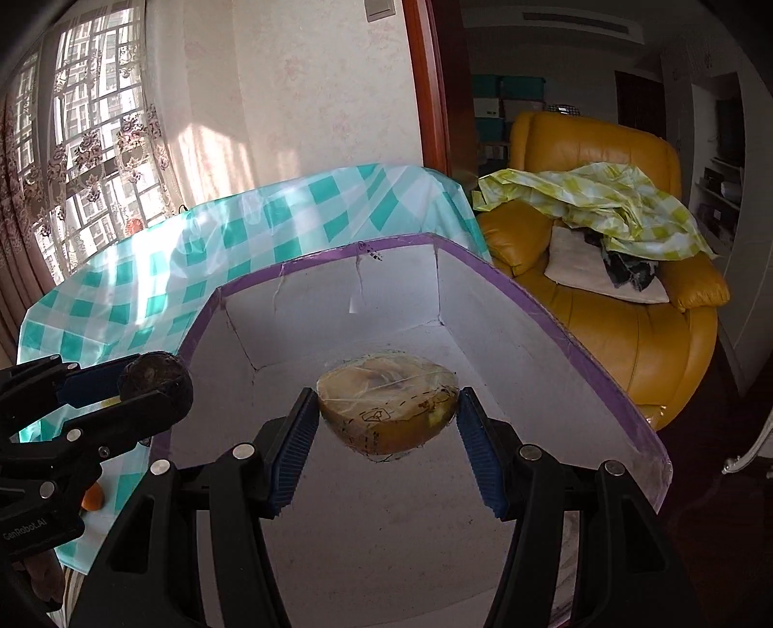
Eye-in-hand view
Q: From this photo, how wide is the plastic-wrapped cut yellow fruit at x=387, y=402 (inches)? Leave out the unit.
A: 2.2
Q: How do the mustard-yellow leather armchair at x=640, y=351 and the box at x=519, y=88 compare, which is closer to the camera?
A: mustard-yellow leather armchair
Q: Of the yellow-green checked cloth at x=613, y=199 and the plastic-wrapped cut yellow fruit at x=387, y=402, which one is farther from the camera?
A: yellow-green checked cloth
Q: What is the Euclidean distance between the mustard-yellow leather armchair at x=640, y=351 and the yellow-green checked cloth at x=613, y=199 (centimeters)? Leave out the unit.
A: 49.0
